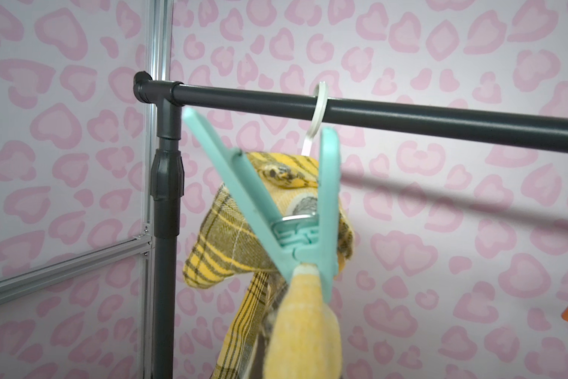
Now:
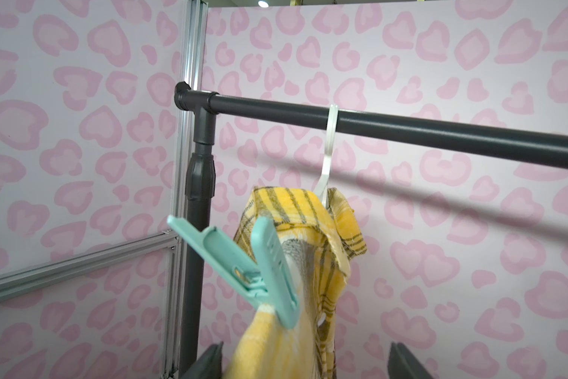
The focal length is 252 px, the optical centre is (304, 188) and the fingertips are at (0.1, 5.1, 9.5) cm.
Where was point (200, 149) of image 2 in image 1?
[165, 144]
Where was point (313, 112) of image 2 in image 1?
[289, 100]
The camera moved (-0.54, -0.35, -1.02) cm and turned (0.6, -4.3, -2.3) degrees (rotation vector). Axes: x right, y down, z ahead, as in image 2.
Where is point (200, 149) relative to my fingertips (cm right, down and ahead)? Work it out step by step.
In image 1: (165, 144)
Lens distortion: small
With the camera's turn undone = (165, 144) rotated by (-0.6, 4.3, 2.3) degrees = (191, 143)
Shift in x = 191 - 200 = -9 px, too small to triangulate
Estimated depth ≈ 29.0 cm
Right of the camera ≈ -12.0 cm
Down from the camera ≈ -4.2 cm
Offset = (right, down, depth) - fingertips = (-12.0, -4.2, 29.0) - (0.1, 5.1, 9.5) = (-12.1, -9.3, 19.5) cm
Between the fingers? no
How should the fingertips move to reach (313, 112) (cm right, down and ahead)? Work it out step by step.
In image 1: (289, 100)
Lens distortion: small
With the camera's turn undone = (289, 100) rotated by (-0.6, 4.3, 2.3) degrees = (311, 103)
Shift in y = 103 - 112 = -9 px, too small to triangulate
Estimated depth ≈ 22.2 cm
Right of the camera ≈ 0.7 cm
Down from the camera ≈ -6.3 cm
Offset = (right, down, depth) - fingertips = (0.7, -6.3, 22.2) - (0.1, 5.1, 9.5) = (0.6, -11.4, 12.7) cm
Between the fingers? no
